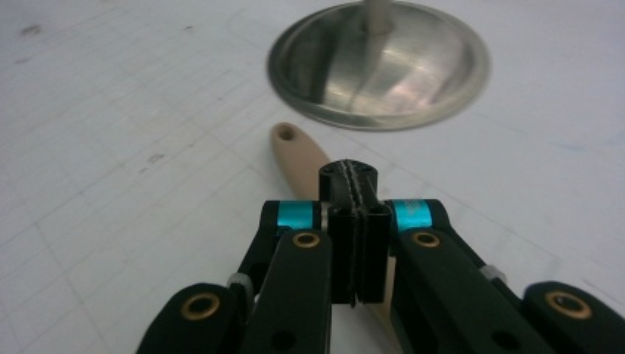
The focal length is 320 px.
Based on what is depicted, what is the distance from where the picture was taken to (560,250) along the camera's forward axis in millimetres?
130

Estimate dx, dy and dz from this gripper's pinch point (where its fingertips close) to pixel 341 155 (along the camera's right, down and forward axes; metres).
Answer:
(0.007, -0.018, 0.058)

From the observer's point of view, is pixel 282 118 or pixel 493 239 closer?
pixel 493 239

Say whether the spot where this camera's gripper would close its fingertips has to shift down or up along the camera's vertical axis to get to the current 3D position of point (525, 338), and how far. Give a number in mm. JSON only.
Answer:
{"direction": "down", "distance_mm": 16}

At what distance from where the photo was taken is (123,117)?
0.676 feet

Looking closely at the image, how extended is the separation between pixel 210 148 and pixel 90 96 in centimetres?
11.2

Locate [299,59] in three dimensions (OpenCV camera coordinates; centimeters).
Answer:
(-0.8, -8.0, 22.0)

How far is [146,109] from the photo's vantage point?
8.19 inches

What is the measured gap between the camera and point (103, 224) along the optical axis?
0.515 ft

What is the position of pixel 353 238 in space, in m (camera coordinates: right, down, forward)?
(0.009, 0.014, 0.072)

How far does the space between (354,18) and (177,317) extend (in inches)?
9.73

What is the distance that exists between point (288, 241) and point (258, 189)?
9.9cm

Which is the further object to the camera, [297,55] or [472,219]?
[297,55]

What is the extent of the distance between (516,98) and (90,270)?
0.240 m

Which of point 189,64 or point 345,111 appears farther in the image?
point 189,64

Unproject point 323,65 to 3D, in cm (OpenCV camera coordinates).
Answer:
(0.7, -7.3, 21.1)

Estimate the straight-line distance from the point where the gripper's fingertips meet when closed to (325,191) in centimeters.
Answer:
2.4

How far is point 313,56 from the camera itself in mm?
219

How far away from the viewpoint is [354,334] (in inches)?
4.64

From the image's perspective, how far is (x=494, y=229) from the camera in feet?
0.453

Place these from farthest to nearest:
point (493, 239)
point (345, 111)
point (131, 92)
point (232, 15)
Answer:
1. point (232, 15)
2. point (131, 92)
3. point (345, 111)
4. point (493, 239)

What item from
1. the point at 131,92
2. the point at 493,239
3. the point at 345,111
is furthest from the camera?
the point at 131,92

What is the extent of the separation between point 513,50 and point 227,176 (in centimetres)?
20.2

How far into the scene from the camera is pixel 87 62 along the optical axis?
0.251m

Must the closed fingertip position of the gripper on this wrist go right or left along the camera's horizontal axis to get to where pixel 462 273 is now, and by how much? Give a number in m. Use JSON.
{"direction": "right", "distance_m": 0.018}

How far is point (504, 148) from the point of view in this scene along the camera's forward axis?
0.164m

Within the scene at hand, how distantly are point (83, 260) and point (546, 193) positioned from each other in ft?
0.705
